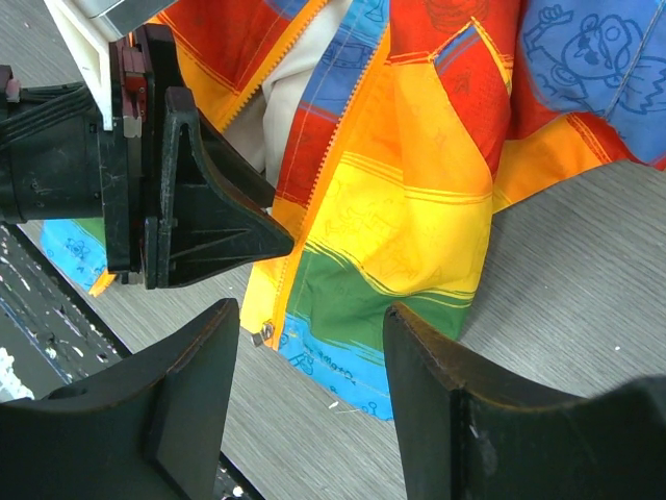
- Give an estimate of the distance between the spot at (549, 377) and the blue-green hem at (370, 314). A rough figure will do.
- 11 cm.
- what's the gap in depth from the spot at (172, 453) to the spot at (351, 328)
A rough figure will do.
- 18 cm.
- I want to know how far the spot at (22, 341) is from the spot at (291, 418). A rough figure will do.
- 28 cm.
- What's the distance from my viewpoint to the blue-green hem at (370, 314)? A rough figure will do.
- 25 cm.
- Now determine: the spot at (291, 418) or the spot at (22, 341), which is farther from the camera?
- The spot at (22, 341).
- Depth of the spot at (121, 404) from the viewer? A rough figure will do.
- 6 cm.
